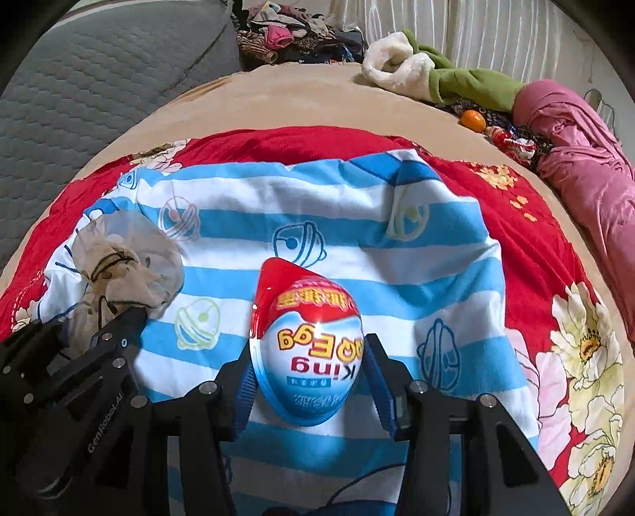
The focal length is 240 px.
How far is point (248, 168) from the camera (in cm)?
14.3
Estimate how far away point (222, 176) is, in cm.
14.4
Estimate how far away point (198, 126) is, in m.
0.348
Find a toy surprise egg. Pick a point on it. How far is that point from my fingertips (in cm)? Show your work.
Where the fingertips would meet: at (317, 344), depth ≈ 12.9 cm
Toy surprise egg: at (307, 337), depth ≈ 8.7 cm
Forward = object depth - fingertip depth = 8.7 - 12.9 = -4.2 cm
Right of the fingertips ≈ -0.4 cm
Down from the fingertips ≈ -1.5 cm
Total distance = √(forward² + right² + down²) = √((-4.2)² + (-0.4)² + (-1.5)²) = 4.5 cm
